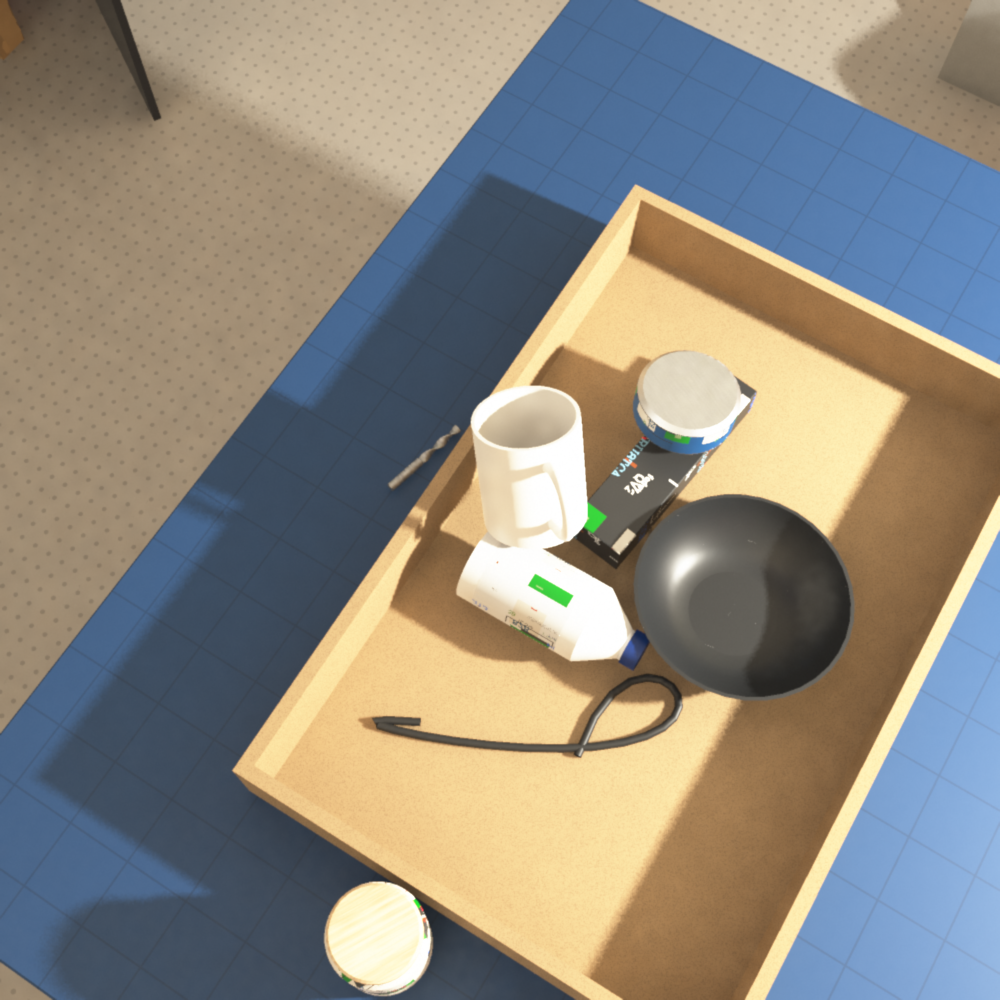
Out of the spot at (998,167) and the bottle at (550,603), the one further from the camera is the spot at (998,167).
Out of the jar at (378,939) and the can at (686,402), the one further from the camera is the can.
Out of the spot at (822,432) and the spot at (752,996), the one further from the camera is the spot at (822,432).
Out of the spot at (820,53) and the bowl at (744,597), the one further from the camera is the spot at (820,53).
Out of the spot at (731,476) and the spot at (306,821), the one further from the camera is the spot at (731,476).
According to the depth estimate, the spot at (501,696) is 107.5 centimeters from the camera.
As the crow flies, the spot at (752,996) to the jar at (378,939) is 25.7 centimeters.
